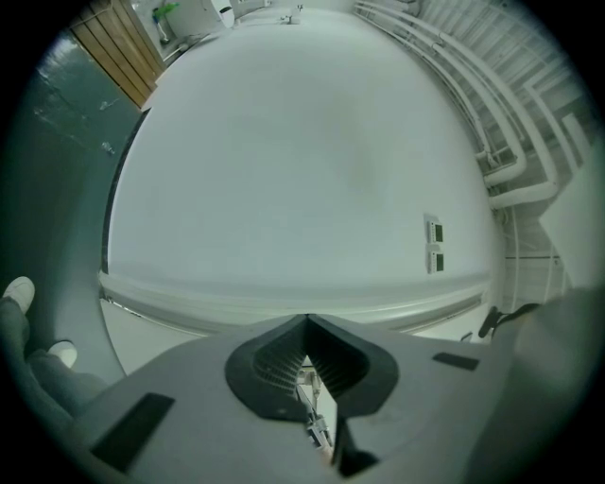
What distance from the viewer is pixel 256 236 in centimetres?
38.5

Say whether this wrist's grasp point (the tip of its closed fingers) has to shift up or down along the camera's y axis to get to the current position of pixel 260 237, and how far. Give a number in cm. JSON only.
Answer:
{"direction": "up", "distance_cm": 7.2}

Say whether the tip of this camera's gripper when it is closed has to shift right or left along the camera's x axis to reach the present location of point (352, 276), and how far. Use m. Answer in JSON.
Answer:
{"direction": "right", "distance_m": 0.134}

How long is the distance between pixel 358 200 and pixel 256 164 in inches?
13.27

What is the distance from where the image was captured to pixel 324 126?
0.42 m

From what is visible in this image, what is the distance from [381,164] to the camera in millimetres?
434

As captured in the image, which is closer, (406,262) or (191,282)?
(191,282)

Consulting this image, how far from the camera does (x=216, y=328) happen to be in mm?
342

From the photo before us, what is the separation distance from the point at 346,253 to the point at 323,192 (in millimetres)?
194

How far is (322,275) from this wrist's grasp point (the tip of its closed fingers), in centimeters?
28.8

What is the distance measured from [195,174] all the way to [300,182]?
1.174 ft

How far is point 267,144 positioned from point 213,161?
7.46 inches

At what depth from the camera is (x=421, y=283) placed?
0.42 m

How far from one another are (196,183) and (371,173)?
586 millimetres

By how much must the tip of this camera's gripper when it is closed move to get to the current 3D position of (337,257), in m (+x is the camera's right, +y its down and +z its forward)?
(0.090, -0.016, 0.289)

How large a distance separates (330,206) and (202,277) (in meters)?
0.43

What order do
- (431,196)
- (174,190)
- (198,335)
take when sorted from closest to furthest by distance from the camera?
(198,335), (174,190), (431,196)

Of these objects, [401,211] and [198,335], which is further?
[401,211]

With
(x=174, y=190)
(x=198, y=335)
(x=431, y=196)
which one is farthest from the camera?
(x=431, y=196)

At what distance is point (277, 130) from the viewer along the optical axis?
1.349 feet

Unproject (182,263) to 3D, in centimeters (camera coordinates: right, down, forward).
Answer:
(-37.3, 5.8, 36.2)

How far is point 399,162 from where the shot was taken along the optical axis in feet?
1.45

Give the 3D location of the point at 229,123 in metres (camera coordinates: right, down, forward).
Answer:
(-0.278, -0.455, 0.402)

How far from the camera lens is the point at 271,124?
0.41 m

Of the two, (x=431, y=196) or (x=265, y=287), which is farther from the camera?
(x=431, y=196)

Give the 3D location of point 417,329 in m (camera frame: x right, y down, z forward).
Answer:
(0.401, 0.300, 0.379)

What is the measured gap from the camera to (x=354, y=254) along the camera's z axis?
40.4 cm
